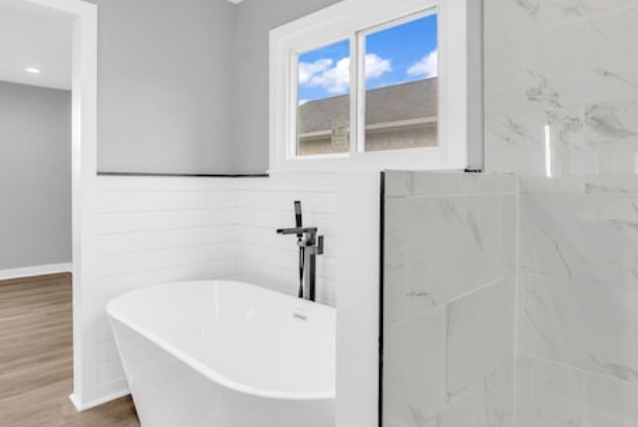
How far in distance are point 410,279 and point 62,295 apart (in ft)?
16.3

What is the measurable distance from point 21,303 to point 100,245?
2754 mm

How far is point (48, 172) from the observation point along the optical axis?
5854mm

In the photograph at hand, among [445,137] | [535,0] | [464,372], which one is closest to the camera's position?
[464,372]

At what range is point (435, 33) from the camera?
2.05 m

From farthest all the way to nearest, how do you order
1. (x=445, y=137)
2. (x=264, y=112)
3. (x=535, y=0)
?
(x=264, y=112), (x=445, y=137), (x=535, y=0)

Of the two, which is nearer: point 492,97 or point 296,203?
point 492,97

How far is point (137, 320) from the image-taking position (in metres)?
2.37

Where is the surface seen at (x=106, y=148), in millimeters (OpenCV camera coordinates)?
(-1251, -388, 2481)

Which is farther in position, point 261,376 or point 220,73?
point 220,73

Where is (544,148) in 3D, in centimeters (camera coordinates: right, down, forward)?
(82, -24, 150)

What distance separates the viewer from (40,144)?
5766 millimetres

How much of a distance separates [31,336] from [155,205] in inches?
73.2

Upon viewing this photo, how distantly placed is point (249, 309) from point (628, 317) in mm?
1906

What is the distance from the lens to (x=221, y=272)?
3.06 m

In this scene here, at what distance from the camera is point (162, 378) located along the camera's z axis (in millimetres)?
1838

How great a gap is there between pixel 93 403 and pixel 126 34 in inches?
84.9

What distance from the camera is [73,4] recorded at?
2289mm

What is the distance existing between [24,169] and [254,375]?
5.05 metres

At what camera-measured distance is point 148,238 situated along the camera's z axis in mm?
2681

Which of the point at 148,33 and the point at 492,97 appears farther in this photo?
the point at 148,33

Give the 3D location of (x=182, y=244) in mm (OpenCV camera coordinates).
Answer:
(-910, 199, 2851)

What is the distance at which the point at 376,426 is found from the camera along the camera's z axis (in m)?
0.90
